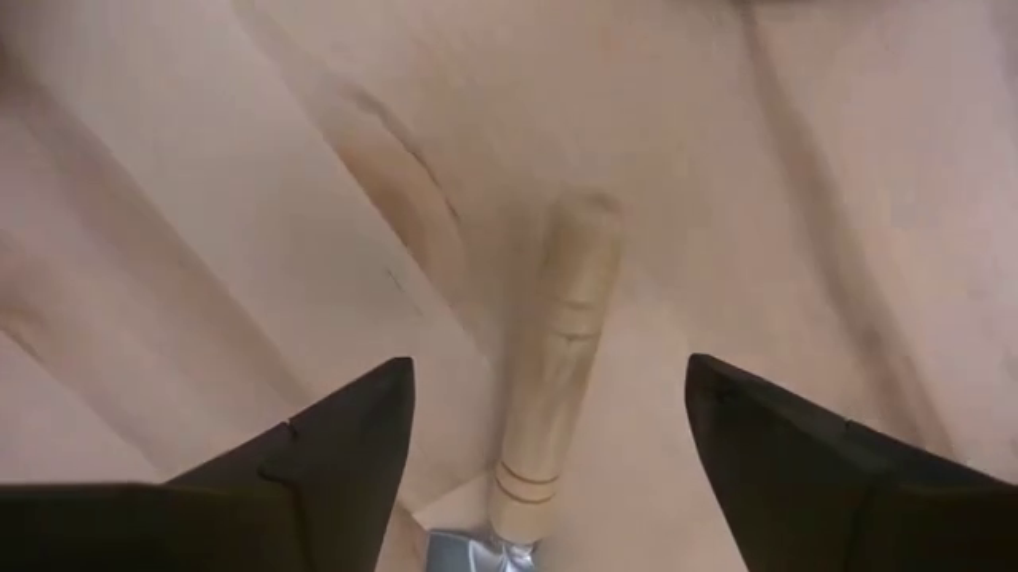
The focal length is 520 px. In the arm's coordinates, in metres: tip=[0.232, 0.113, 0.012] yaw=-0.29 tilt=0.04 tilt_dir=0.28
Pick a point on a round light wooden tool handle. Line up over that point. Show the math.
Round light wooden tool handle: pixel (578, 275)
Spot straight below the gripper: (546, 345)
Gap right in the image ≈ 0.007 m
Gap up in the image ≈ 0.017 m
Image right, in the arm's axes = (cos(yaw), sin(yaw)) = (cos(-0.29), sin(-0.29)) = (0.958, -0.286)
Image up, in the arm's axes = (-sin(yaw), cos(yaw)) = (0.286, 0.958)
Move = gap right × image right + gap up × image up = 0.007 × (0.958, -0.286) + 0.017 × (0.286, 0.958) = (0.012, 0.014) m
Target = tip + move = (0.232, 0.113) + (0.012, 0.014) = (0.244, 0.127) m
Length of the move = √(0.012² + 0.014²) = 0.018 m
Lined up already (within 0.02 m)? 0.018 < 0.02, so yes
